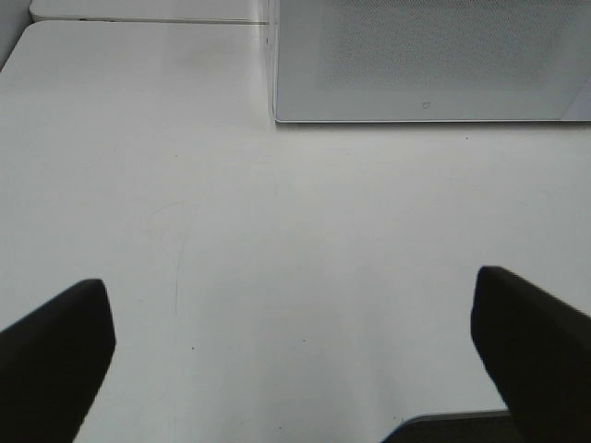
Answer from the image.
How far forward along the gripper's pointing direction does the microwave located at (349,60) sit relative to the gripper's fingertips? Answer in inches. Answer in a sentence.

That'd be 16.3in.

how much to nudge the hand left or right for the microwave
Answer in inches. Tell me briefly.

2.6in right, approximately.

